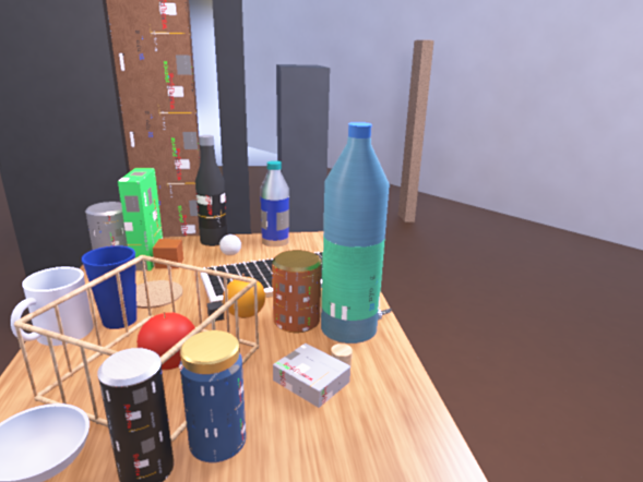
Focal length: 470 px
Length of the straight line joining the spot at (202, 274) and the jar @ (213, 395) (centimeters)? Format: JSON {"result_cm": 43.6}
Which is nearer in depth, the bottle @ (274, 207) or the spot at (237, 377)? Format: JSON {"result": "spot at (237, 377)"}
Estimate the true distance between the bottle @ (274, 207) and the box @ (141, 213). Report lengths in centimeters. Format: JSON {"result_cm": 26.5}
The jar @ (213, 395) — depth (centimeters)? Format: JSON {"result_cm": 44.4}
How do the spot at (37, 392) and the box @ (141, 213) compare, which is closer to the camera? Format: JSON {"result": "spot at (37, 392)"}
